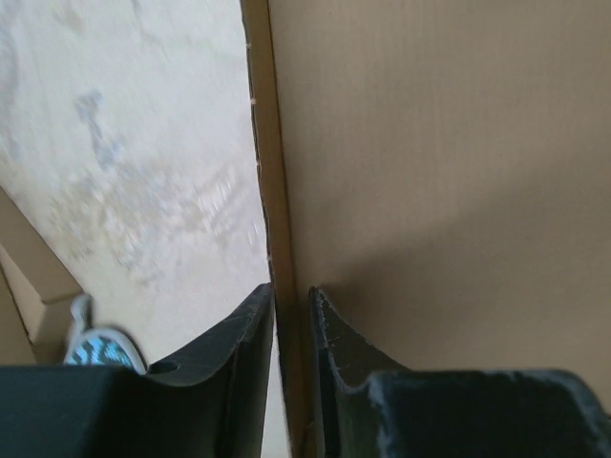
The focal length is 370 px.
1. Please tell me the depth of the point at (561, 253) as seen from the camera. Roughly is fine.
It's 15cm away.
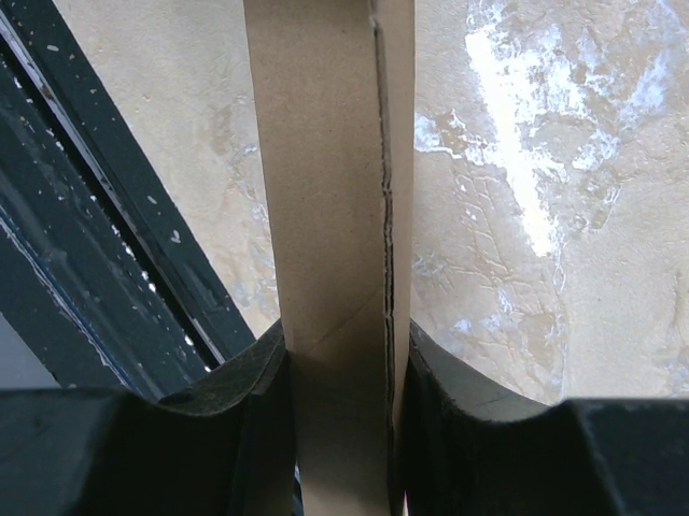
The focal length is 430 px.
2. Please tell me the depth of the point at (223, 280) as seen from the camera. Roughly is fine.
It's 25cm away.
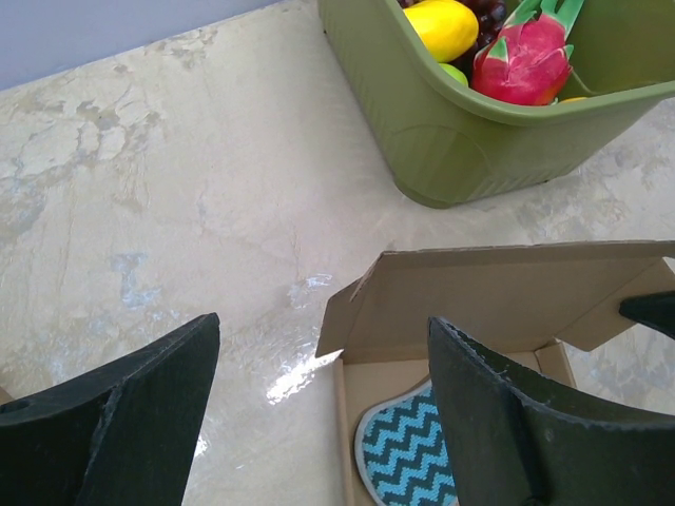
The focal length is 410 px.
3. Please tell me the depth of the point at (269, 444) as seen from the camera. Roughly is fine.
It's 33cm away.
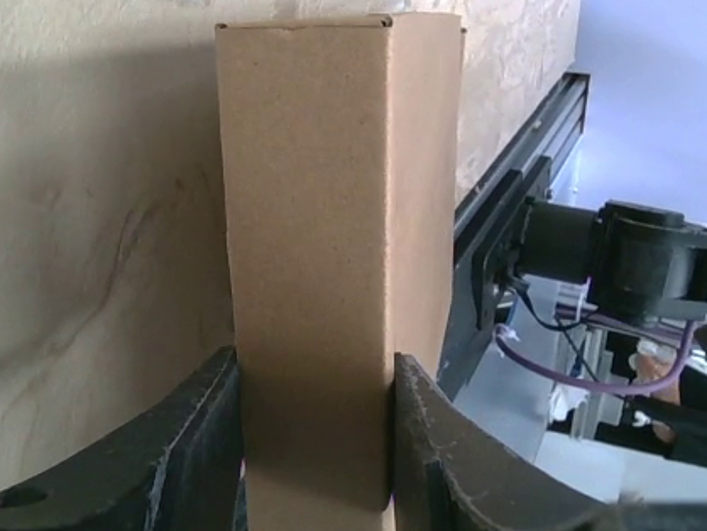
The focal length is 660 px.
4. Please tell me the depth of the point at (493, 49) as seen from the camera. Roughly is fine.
It's 43cm away.
